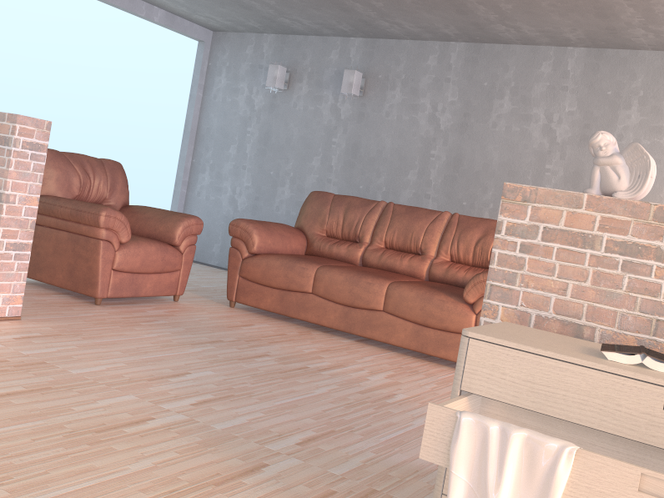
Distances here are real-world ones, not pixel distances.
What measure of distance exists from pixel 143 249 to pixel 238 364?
1493mm

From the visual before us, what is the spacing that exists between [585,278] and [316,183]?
5.04m

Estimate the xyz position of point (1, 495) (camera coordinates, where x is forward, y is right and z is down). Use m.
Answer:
(1.98, -0.85, 0.64)

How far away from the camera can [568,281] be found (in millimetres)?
2308

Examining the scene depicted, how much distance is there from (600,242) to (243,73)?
6.00 meters

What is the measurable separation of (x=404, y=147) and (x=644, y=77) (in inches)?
83.0

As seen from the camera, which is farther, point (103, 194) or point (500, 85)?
point (500, 85)

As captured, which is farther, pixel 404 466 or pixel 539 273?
pixel 404 466

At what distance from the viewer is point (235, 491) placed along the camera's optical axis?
7.33 ft

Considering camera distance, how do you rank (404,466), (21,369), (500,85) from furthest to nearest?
(500,85)
(21,369)
(404,466)

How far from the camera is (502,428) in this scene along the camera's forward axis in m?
1.72

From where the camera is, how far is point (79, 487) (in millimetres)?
2102

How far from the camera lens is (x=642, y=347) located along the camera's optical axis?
6.41ft

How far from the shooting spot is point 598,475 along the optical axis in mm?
1610

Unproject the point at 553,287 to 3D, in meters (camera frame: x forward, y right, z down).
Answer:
(2.33, 0.71, 0.12)

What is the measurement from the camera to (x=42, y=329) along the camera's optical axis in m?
3.87

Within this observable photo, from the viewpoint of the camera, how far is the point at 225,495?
2.19 m

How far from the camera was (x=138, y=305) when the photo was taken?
4.95 m

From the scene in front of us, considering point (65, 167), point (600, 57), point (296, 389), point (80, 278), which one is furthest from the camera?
point (600, 57)

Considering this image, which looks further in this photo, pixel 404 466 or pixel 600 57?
pixel 600 57

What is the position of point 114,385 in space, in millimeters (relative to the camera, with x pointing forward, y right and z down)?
(3097, -887, 559)

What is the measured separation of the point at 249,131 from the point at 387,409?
15.7 feet

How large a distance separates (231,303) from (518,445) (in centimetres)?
395
